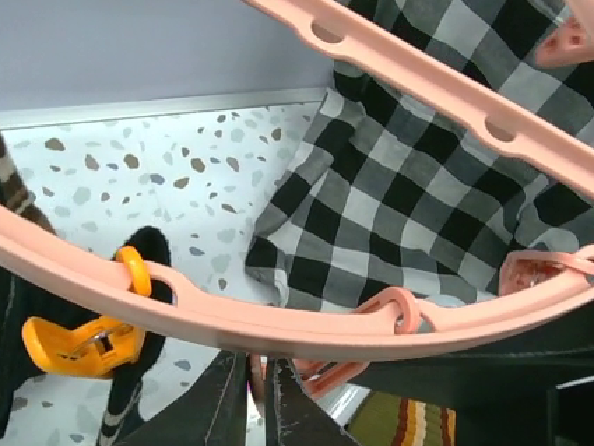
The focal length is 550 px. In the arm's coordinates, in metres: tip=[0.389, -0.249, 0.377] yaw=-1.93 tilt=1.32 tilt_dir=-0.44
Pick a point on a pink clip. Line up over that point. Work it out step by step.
Pink clip: pixel (524, 269)
Where the gripper would land: (257, 357)
Gap right in the image ≈ 0.080 m
Gap up in the image ≈ 0.030 m
Image right, in the arm's axes = (cos(yaw), sin(yaw)) = (cos(-1.93), sin(-1.93)) = (-0.352, -0.936)
Image up, in the arm's axes = (-sin(yaw), cos(yaw)) = (0.936, -0.352)
Move = gap right × image right + gap up × image up = 0.080 × (-0.352, -0.936) + 0.030 × (0.936, -0.352) = (0.000, -0.085) m
Target = tip + move = (0.389, -0.249) + (0.000, -0.085) = (0.389, -0.334) m
Distance to move = √(0.000² + (-0.085)²) = 0.085 m
Lined up already (within 0.02 m)? 0.085 ≥ 0.02, so no
